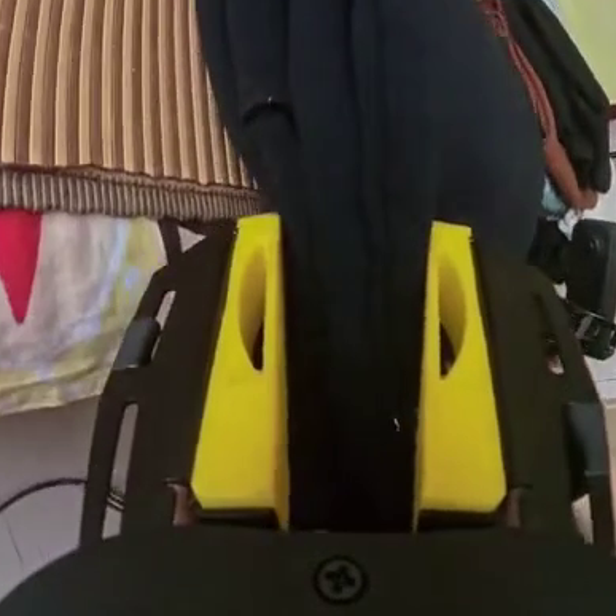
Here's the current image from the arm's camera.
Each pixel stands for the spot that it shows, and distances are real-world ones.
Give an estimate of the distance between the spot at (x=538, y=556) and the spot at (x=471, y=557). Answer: Looks like 0.9 cm.
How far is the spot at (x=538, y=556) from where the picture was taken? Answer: 5.1 cm, roughly.
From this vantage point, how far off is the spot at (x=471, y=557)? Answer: 5.2 cm or so.
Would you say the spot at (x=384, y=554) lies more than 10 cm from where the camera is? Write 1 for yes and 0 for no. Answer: 0
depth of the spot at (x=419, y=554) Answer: Depth: 5.3 cm.
